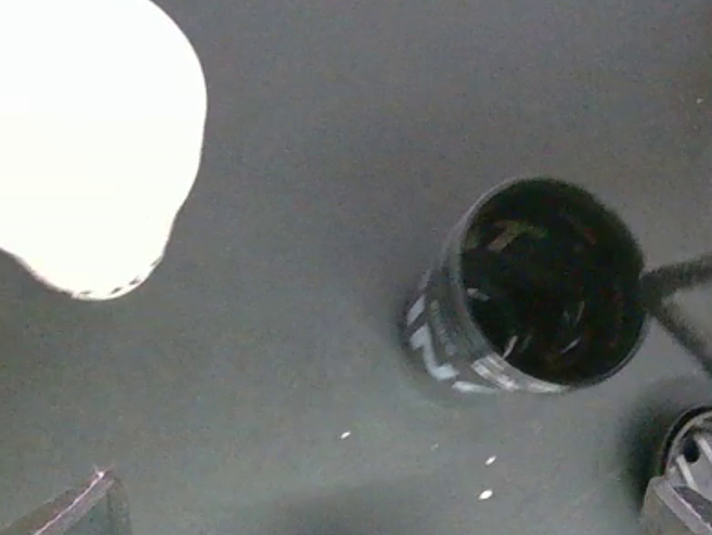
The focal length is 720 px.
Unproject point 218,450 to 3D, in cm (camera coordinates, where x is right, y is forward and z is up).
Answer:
(-6.5, 34.0, -8.7)

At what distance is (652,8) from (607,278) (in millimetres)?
279

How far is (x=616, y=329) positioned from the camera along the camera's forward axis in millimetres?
298

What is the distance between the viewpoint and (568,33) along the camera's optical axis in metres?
0.467

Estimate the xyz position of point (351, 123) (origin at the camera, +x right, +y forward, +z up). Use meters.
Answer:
(-0.002, 0.408, 0.082)

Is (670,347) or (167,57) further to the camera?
(670,347)

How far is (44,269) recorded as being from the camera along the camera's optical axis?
286mm

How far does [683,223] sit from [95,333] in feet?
1.155

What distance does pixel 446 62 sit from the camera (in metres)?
0.436

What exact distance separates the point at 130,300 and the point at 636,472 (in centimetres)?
28.5

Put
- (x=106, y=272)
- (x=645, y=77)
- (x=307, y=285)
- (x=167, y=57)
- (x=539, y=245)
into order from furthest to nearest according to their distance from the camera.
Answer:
(x=645, y=77) > (x=307, y=285) > (x=539, y=245) > (x=106, y=272) > (x=167, y=57)

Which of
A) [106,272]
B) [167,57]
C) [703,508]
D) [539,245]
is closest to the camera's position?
[703,508]

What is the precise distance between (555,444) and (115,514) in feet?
1.077

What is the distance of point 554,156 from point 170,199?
0.265m

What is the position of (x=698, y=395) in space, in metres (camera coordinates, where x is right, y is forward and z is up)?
(0.202, 0.412, -0.075)

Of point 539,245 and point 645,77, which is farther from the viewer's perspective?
point 645,77

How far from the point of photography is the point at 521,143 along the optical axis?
0.433 m

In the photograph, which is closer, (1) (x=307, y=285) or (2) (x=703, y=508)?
(2) (x=703, y=508)

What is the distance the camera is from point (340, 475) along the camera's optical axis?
1.150 feet

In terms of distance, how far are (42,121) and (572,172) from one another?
1.030 ft

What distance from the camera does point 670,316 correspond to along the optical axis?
0.246 meters

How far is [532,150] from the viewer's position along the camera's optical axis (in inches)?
17.04

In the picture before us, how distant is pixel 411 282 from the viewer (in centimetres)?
38.9
